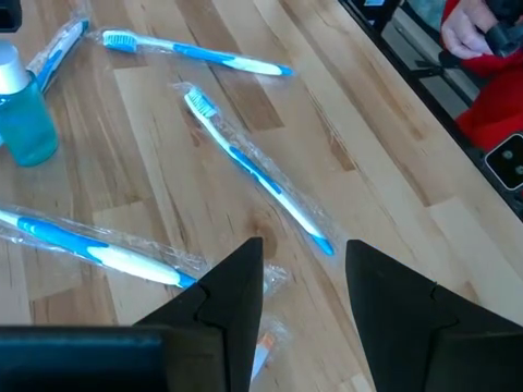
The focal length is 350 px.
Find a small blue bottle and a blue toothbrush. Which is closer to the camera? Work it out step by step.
Small blue bottle: at (11, 92), depth: about 19.9 cm
Blue toothbrush: at (122, 39), depth: about 33.1 cm
Comparison: 19.9 < 33.1
Answer: small blue bottle
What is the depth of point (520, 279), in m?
0.302
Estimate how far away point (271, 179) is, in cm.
28.8
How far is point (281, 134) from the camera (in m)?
0.328
